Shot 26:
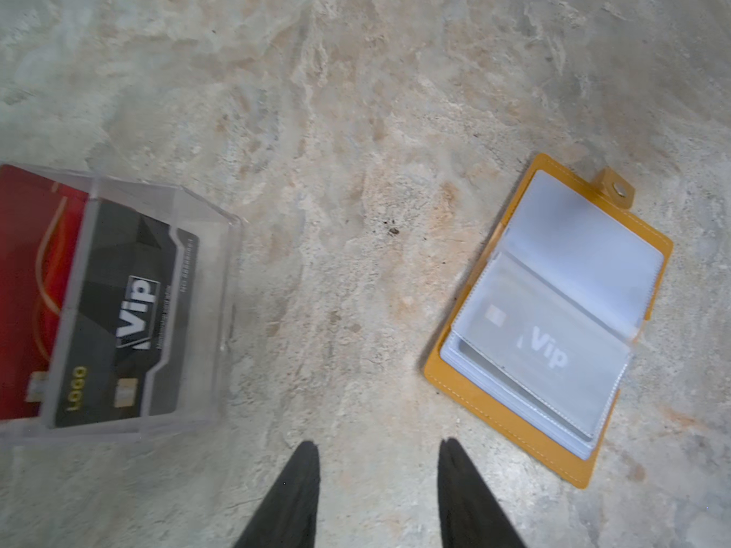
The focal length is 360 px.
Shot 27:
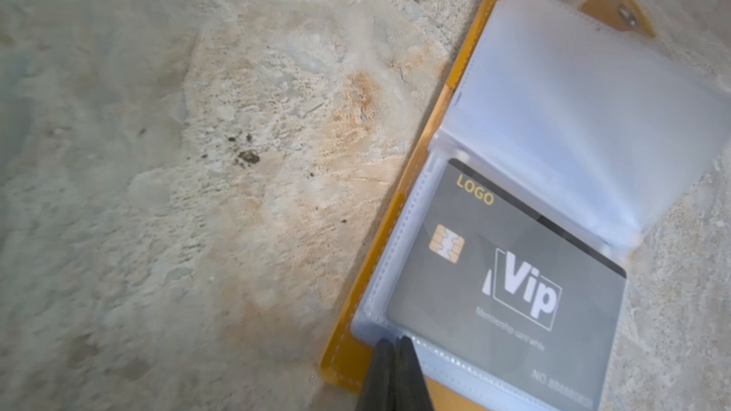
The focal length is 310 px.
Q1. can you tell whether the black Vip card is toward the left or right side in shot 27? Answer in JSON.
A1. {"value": "right"}

